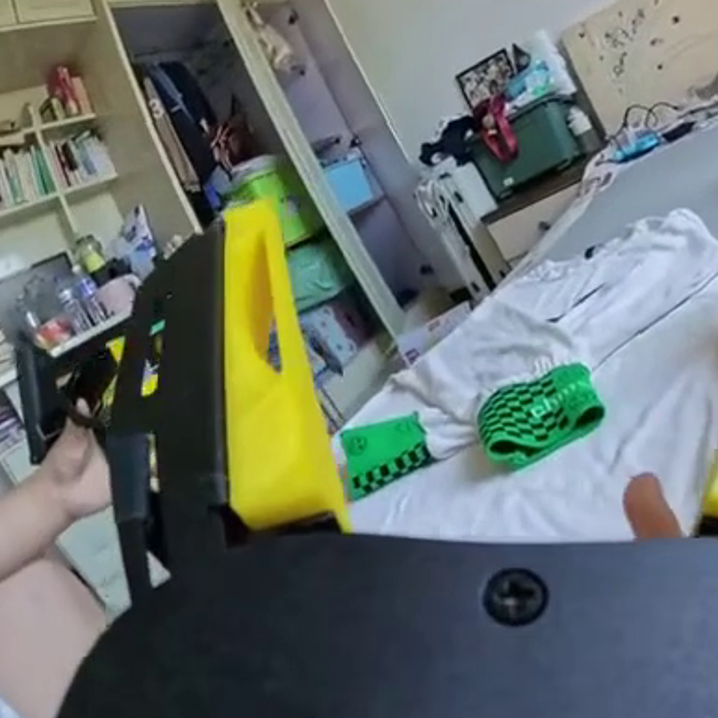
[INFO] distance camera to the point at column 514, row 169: 307.8 cm
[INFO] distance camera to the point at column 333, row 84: 396.2 cm
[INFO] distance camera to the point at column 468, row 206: 317.1 cm
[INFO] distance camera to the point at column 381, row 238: 433.9 cm
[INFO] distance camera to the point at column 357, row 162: 410.5 cm
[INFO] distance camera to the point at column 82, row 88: 334.3 cm
